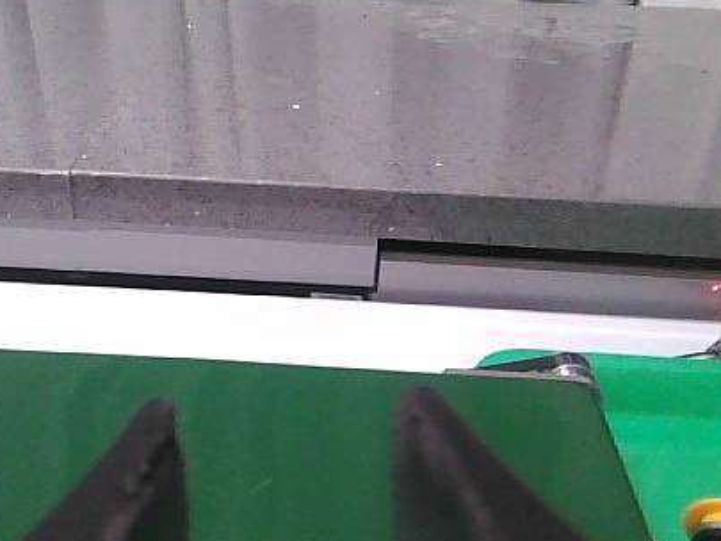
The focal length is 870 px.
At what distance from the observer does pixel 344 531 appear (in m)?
0.370

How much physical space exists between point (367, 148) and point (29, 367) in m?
0.322

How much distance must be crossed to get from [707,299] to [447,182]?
211 millimetres

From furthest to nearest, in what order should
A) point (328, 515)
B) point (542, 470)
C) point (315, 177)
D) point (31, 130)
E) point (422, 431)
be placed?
point (31, 130)
point (315, 177)
point (542, 470)
point (328, 515)
point (422, 431)

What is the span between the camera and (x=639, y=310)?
673 millimetres

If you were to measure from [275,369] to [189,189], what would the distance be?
0.198 metres

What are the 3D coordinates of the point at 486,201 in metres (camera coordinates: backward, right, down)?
(-0.610, 0.086, -0.047)

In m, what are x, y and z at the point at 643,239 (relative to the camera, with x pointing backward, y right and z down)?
(-0.622, 0.192, -0.022)

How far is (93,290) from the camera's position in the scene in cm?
64.3

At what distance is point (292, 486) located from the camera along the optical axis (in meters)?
0.389

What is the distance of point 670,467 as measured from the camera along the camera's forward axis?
523mm

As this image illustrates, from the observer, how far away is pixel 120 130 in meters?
0.672

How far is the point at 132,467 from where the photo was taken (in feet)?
0.292

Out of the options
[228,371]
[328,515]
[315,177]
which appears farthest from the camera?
[315,177]

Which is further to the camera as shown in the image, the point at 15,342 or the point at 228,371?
the point at 15,342

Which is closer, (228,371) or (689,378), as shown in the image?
(228,371)

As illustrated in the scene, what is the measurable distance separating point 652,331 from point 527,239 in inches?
4.50

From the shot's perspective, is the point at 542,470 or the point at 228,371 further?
the point at 228,371

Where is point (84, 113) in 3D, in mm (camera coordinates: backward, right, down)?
(-702, -227, -130)

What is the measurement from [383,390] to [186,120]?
0.349m

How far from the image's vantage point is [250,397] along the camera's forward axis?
0.439 m

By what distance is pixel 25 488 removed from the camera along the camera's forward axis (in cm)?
37.6

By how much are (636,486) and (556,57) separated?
538mm
